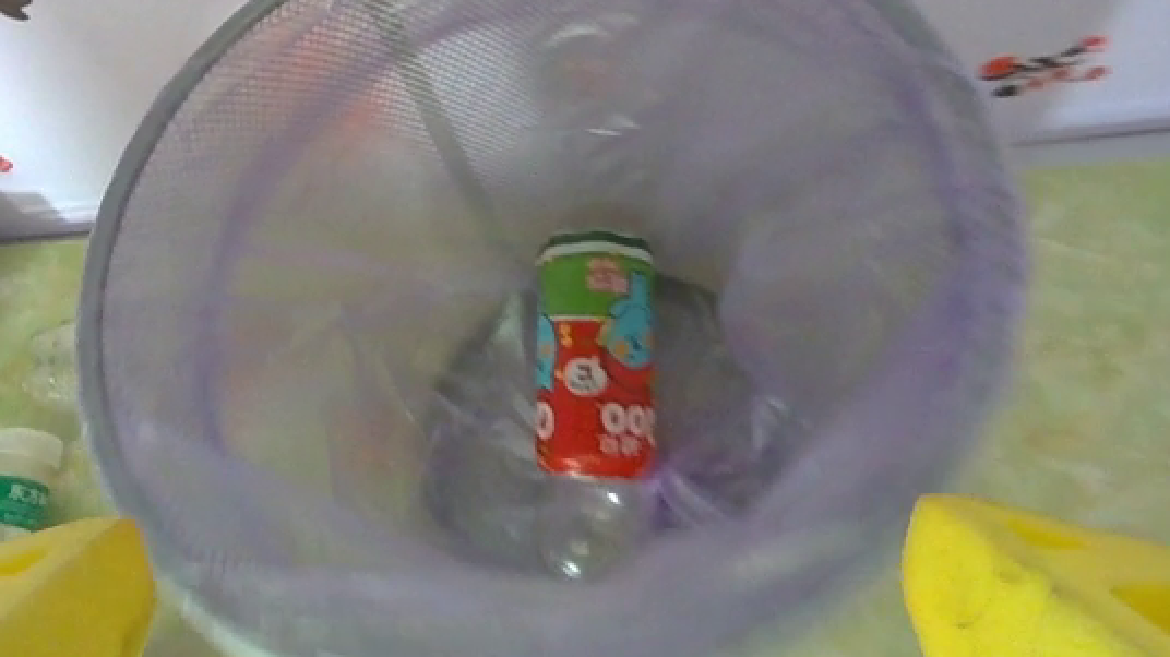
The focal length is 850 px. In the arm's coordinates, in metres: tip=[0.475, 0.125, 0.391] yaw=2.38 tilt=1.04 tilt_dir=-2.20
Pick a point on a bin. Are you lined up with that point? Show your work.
Bin: at (273, 204)
Where the gripper would land if it went straight down: (634, 654)
Offset right in the picture ≈ -0.122 m
Offset up in the picture ≈ 0.157 m
Picture right, in the arm's axes = (cos(yaw), sin(yaw)) = (cos(2.38), sin(2.38)) = (-0.724, 0.690)
Picture up, in the arm's axes = (-sin(yaw), cos(yaw)) = (-0.690, -0.724)
Move = offset right * picture right + offset up * picture up = -0.122 * (-0.724, 0.690) + 0.157 * (-0.690, -0.724) = (-0.020, -0.198) m
Target = tip + move = (0.475, 0.125) + (-0.020, -0.198) = (0.455, -0.073) m
Length of the move = sqrt((-0.020)^2 + (-0.198)^2) = 0.199 m
Lined up (within 0.02 m)? 0.199 >= 0.02, so no
